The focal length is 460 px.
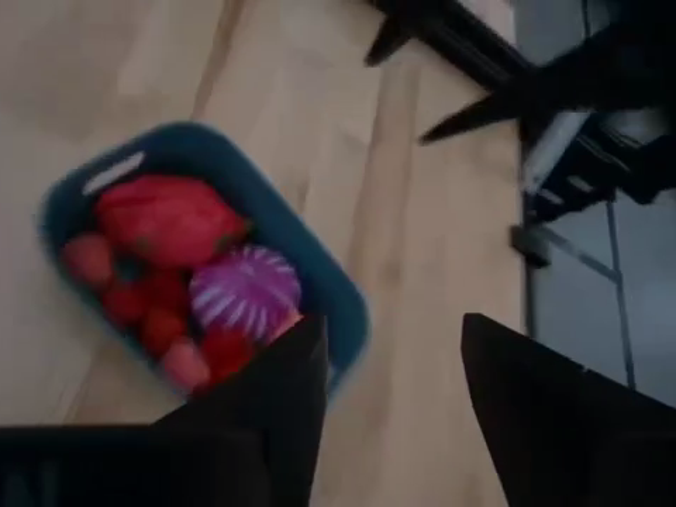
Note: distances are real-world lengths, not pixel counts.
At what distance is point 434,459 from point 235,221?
0.218 m

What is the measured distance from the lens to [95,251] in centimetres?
22.7

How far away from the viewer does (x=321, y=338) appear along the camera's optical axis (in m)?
0.093

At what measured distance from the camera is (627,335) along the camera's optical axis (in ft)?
6.782

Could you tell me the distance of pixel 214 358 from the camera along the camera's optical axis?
0.770 ft

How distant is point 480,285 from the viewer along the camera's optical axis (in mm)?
405

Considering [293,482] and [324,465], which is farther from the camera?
[324,465]

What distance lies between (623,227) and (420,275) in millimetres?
2510

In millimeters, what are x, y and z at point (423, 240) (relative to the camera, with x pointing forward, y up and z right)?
(383, 11, 72)

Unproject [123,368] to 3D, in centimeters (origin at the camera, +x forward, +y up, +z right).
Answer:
(23.5, -5.9, -11.0)

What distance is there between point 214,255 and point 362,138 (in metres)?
0.190

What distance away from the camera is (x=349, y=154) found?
368 mm

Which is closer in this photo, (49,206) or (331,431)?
(49,206)

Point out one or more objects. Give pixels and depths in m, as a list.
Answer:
- tub (321, 288): 0.267 m

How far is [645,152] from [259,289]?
63.2cm

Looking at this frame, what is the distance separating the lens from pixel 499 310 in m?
0.408

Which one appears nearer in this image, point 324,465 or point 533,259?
point 324,465

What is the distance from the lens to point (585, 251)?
208.8cm
